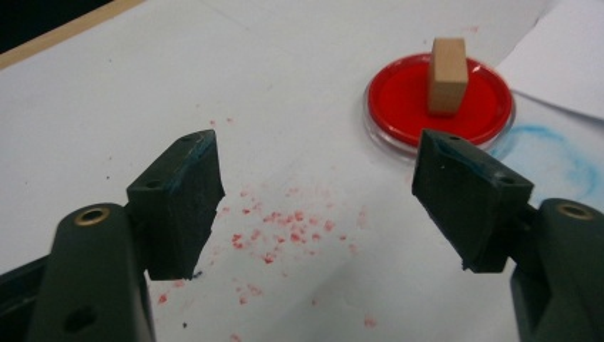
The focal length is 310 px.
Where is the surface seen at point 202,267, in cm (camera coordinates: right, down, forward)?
(-4.8, 4.7, 15.0)

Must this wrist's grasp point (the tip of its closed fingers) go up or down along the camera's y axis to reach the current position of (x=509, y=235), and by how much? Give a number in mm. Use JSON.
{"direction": "down", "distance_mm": 21}

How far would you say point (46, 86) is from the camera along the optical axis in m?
0.27

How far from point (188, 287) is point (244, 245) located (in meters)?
0.03

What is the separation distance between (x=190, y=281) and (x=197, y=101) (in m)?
0.13

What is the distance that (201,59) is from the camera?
10.09 inches

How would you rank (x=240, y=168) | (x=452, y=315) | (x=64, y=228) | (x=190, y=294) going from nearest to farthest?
(x=64, y=228), (x=452, y=315), (x=190, y=294), (x=240, y=168)

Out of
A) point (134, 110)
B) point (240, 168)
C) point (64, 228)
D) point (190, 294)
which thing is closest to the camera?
point (64, 228)

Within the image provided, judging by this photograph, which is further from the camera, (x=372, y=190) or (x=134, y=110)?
(x=134, y=110)

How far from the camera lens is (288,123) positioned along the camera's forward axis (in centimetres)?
19.8

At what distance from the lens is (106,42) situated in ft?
0.99

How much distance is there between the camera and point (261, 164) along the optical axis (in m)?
0.18

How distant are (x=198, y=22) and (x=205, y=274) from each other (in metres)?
0.25

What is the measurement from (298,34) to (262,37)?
31 mm

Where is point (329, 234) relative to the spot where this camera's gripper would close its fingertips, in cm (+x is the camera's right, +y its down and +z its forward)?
(0.9, 3.5, 4.2)

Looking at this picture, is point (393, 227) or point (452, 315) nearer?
point (452, 315)

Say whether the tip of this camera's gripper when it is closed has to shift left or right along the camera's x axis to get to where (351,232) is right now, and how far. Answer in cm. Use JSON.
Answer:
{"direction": "right", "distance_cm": 1.9}

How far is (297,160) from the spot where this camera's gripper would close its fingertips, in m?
0.07

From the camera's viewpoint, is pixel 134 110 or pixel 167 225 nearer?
pixel 167 225

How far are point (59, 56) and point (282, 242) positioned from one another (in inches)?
12.22

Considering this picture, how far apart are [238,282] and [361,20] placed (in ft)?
0.72

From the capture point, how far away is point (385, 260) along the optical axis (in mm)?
139

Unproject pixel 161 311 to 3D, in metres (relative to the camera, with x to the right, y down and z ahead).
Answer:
(-0.064, 0.064, 0.140)

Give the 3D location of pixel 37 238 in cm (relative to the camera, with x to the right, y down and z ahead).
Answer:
(-15.1, 3.9, 17.6)

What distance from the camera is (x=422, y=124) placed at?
0.532 ft

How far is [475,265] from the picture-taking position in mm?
80

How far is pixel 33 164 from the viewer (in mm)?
213
